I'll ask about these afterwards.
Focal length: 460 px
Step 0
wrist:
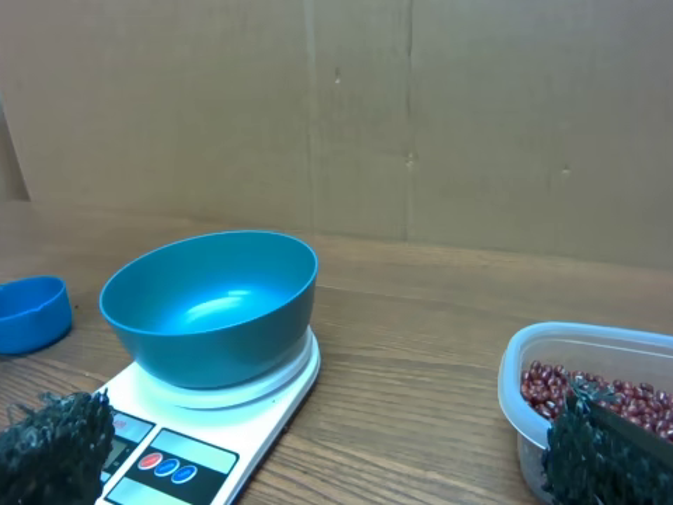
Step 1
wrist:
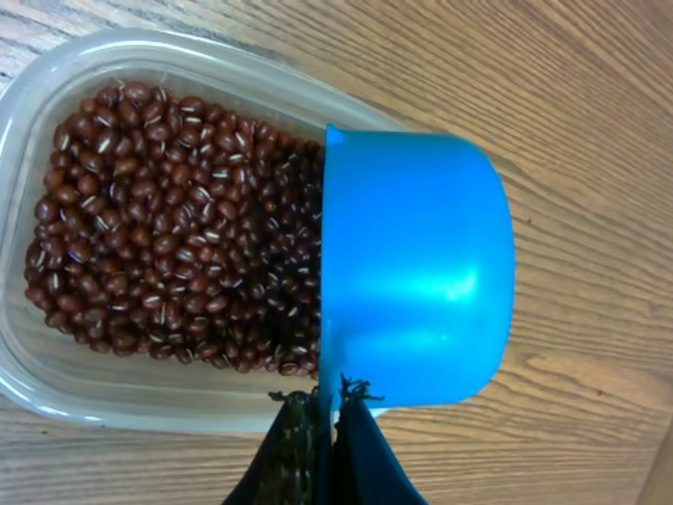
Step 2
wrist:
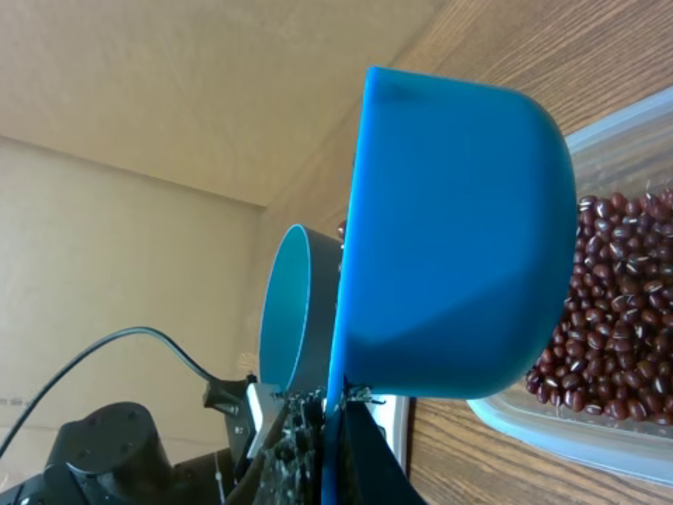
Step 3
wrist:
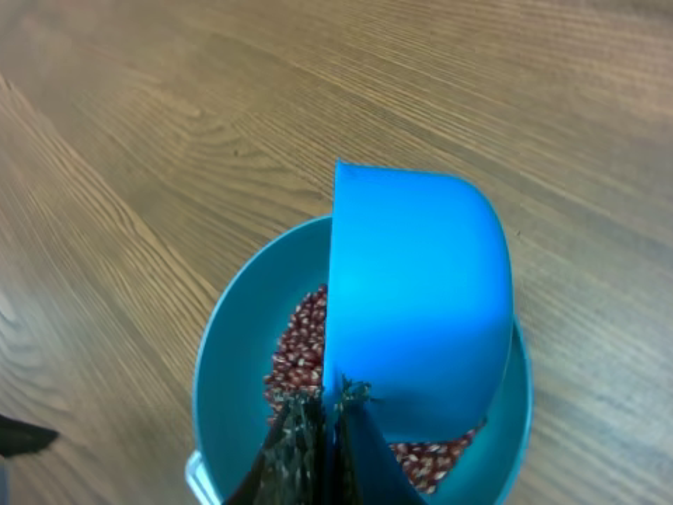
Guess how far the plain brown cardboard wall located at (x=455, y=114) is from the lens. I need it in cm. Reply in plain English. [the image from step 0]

Seen from the camera, the plain brown cardboard wall located at (x=455, y=114) lies at a depth of 56.2 cm.

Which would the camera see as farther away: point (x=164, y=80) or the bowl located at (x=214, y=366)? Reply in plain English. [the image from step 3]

For point (x=164, y=80) versus the bowl located at (x=214, y=366), the deeper object is point (x=164, y=80).

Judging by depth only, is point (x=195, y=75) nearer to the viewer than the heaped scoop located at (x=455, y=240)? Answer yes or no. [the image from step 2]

no

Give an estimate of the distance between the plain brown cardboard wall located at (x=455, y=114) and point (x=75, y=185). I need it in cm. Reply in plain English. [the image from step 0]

The real-world distance between the plain brown cardboard wall located at (x=455, y=114) and point (x=75, y=185) is approximately 72.5 cm.

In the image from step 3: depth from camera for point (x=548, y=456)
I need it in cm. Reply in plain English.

The image puts point (x=548, y=456) at a depth of 25.9 cm.

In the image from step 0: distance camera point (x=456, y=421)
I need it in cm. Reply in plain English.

Point (x=456, y=421) has a depth from the camera of 34.0 cm.

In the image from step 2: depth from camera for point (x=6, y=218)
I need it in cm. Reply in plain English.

The distance between the lens and point (x=6, y=218) is 113.4 cm.

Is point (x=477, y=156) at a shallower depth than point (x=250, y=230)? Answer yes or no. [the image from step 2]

yes

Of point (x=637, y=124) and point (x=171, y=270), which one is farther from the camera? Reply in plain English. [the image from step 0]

Of point (x=171, y=270) and point (x=637, y=124), the more remote from the camera is point (x=637, y=124).

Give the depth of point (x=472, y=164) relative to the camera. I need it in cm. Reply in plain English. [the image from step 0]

From where the picture was taken, point (x=472, y=164) is about 57.7 cm away.

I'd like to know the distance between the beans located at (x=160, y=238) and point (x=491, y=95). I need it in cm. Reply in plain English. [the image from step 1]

A straight line from the beans located at (x=160, y=238) to point (x=491, y=95) would be 20.2 cm long.

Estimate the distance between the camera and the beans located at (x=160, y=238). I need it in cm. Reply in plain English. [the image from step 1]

The distance between the camera and the beans located at (x=160, y=238) comes out to 14.9 cm.

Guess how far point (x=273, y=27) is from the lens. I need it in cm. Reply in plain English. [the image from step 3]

The scene depth at point (x=273, y=27) is 47.9 cm.

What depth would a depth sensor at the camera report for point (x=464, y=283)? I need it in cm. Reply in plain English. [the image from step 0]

Along the camera's viewing axis, point (x=464, y=283) is 53.4 cm out.

